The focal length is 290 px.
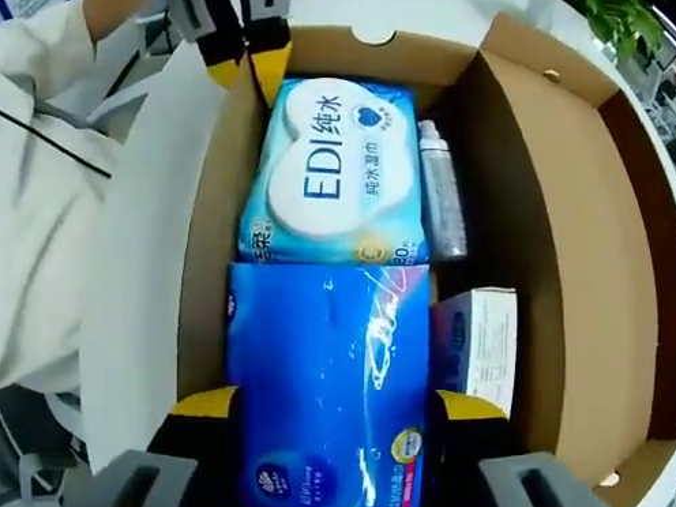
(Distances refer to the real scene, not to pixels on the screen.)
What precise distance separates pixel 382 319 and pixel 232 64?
167 mm

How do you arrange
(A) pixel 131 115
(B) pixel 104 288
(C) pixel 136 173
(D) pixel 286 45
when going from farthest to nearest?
(A) pixel 131 115, (C) pixel 136 173, (B) pixel 104 288, (D) pixel 286 45

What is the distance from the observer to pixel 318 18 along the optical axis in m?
0.138

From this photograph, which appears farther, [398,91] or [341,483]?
[398,91]

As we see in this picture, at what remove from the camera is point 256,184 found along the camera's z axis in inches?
5.77

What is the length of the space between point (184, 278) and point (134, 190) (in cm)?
17.5

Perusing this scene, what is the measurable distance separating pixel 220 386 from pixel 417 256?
0.373ft

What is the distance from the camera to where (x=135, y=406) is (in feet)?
0.487

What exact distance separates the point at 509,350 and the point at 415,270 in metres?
0.062

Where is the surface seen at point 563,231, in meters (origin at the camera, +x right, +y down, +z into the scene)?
(0.110, -0.012, 0.108)

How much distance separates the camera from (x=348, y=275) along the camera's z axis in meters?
0.129

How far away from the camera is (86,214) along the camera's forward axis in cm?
18.3

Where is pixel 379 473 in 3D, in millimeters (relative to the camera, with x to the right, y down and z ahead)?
(20, 99, 101)

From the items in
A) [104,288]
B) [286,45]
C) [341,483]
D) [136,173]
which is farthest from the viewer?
[136,173]

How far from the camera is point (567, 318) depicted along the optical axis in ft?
0.313

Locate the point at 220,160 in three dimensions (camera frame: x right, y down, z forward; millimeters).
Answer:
(-53, -43, 118)

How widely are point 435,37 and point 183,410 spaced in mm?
239

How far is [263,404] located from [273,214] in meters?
0.088

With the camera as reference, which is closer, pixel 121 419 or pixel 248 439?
pixel 248 439

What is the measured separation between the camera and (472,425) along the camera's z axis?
0.071 meters

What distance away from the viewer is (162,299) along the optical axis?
175 millimetres

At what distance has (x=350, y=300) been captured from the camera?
0.126 meters

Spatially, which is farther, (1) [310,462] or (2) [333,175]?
(2) [333,175]
